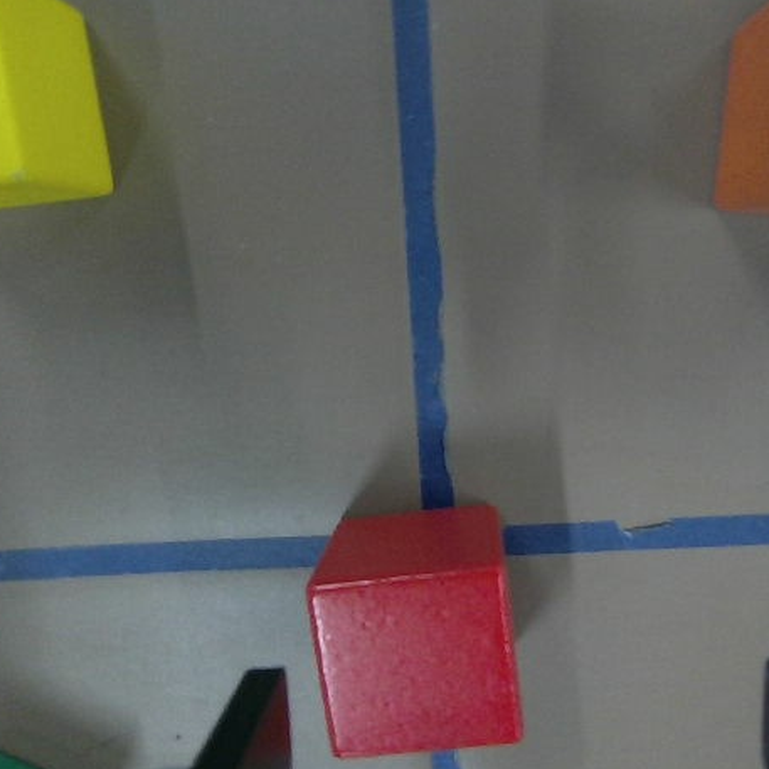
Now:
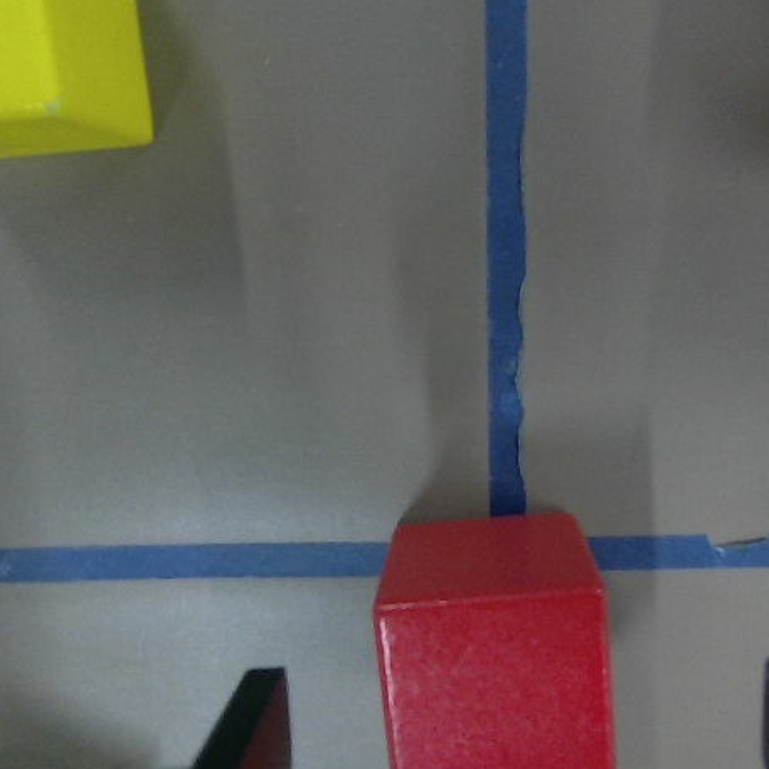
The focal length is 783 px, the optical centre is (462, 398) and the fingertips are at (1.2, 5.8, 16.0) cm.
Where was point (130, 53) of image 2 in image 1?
[89, 117]
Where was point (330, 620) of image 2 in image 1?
[286, 605]
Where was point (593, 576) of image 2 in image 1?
[497, 556]
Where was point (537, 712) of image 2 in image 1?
[451, 676]
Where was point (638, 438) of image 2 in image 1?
[549, 437]
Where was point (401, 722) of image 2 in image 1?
[335, 688]
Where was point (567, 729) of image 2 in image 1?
[478, 690]
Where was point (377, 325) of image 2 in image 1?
[315, 345]
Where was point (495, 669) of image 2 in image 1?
[413, 638]
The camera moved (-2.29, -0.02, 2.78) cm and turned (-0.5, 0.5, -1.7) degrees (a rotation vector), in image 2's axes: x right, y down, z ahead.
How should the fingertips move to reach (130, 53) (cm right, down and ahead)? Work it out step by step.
Match in image 1: (89, 117)
Lens distortion: small
Without the rotation = (89, 117) rotated by (0.5, -0.5, 1.7) degrees = (88, 97)
Parallax in y = 97 - 53 = 44 px
Pixels from centre = 97 - 398 = -301 px
Depth = (focal length · move down - pixels from centre · move ahead) / parallax = (783 · (-0.02) - (-301) · 2.78) / 44 = (-15.66 - (-836.78)) / 44 = 821.12 / 44 = 18.7 cm
Right of the camera = (x - centre x) · depth / focal length = (130 - 462) · 18.7 / 783 = -7.9 cm
Down from the camera = (y - centre y) · depth / focal length = (53 - 398) · 18.7 / 783 = -8.2 cm
From the fingertips = (right, down, depth) - fingertips = (-7.9, -8.2, 18.7) - (1.2, 5.8, 16.0) = (-9.1, -14.0, 2.7) cm
Between the fingers? no
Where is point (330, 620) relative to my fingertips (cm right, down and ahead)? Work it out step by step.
Match in image 1: (286, 605)
Lens distortion: small
Without the rotation = (286, 605) rotated by (0.5, -0.5, 1.7) degrees = (273, 593)
Parallax in x = 273 - 330 = -57 px
Pixels from centre = 273 - 462 = -189 px
Depth = (focal length · move right - pixels from centre · move ahead) / parallax = (783 · (-2.29) - (-189) · 2.78) / (-57) = (-1793.07 - (-525.42)) / (-57) = -1267.65 / (-57) = 22.2 cm
Right of the camera = (x - centre x) · depth / focal length = (330 - 462) · 22.2 / 783 = -3.7 cm
Down from the camera = (y - centre y) · depth / focal length = (620 - 398) · 22.2 / 783 = 6.3 cm
From the fingertips = (right, down, depth) - fingertips = (-3.7, 6.3, 22.2) - (1.2, 5.8, 16.0) = (-4.9, 0.5, 6.2) cm
Between the fingers? no
